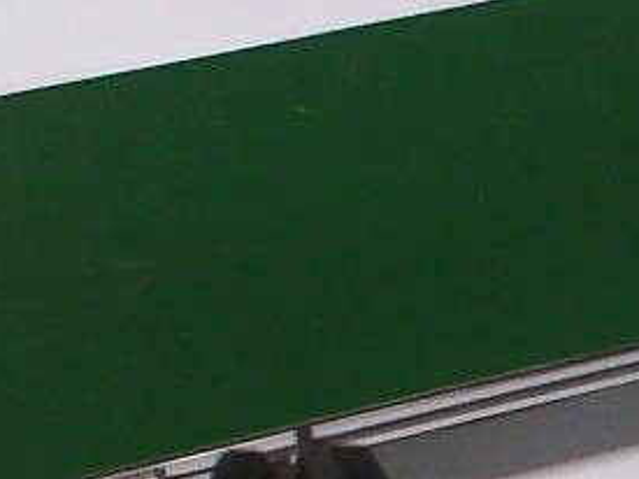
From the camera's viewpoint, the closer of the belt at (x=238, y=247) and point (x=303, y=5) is the belt at (x=238, y=247).
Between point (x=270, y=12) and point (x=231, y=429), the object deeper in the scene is point (x=270, y=12).
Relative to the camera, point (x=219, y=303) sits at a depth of 34.5 cm.
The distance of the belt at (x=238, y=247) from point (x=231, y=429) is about 6.3 cm.
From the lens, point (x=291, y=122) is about 38.8 cm away.
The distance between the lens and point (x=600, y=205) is 36.7 cm.
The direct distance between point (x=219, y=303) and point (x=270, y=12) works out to 21.1 cm.
